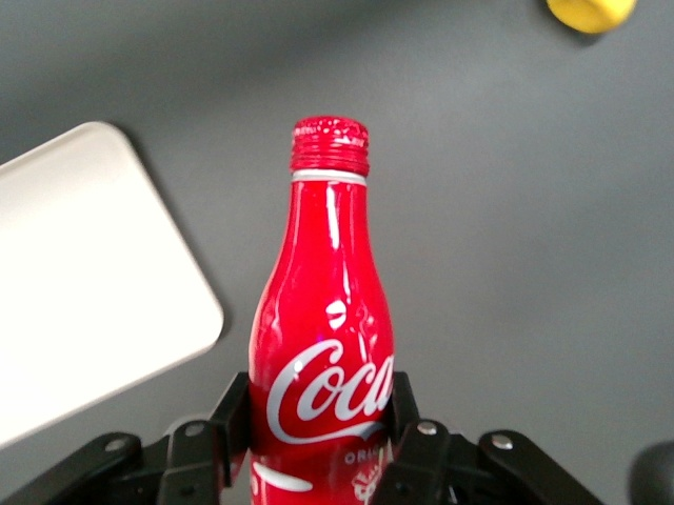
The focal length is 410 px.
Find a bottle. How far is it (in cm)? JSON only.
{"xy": [321, 336], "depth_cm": 11.9}
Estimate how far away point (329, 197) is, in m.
0.128
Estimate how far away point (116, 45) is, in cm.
40.5
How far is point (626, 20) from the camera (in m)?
0.420
